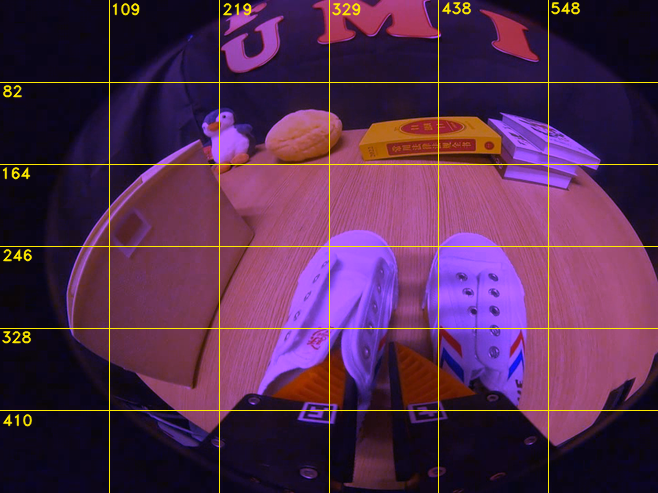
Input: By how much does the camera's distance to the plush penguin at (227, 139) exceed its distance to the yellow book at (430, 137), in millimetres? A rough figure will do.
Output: The plush penguin at (227, 139) is farther by 192 mm.
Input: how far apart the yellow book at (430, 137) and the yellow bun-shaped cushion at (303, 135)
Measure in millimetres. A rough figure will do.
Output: 240 mm or so.
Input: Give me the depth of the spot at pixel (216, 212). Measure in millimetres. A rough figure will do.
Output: 238 mm.
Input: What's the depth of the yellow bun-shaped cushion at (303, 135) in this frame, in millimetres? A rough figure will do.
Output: Approximately 395 mm.
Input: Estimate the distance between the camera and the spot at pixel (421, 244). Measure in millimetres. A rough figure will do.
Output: It's roughly 240 mm from the lens.
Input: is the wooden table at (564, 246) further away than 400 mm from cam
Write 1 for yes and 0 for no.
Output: 0
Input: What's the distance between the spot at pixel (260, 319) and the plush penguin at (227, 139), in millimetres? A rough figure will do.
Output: About 556 mm apart.
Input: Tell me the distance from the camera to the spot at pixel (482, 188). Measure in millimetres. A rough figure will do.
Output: I'd say 282 mm.
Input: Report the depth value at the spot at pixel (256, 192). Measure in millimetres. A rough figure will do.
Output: Its depth is about 424 mm.
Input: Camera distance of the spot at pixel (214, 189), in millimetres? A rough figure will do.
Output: I'd estimate 228 mm.
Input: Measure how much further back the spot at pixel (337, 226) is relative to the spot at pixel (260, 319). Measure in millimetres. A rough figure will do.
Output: The spot at pixel (337, 226) sits 68 mm further back.
